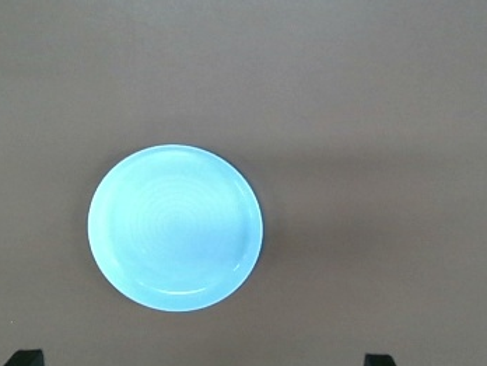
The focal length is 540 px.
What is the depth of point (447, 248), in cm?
60.3
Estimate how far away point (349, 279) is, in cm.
61.0
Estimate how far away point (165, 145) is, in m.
0.578
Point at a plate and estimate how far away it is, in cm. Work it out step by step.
Location: (175, 225)
Opposite edges: (88, 227), (262, 227)
Apparent size = 262 - 88 = 174 px
True size: about 18.8 cm
Distance from the camera = focal length * true size / apparent size = 540 * 18.8 / 174 = 58.3 cm
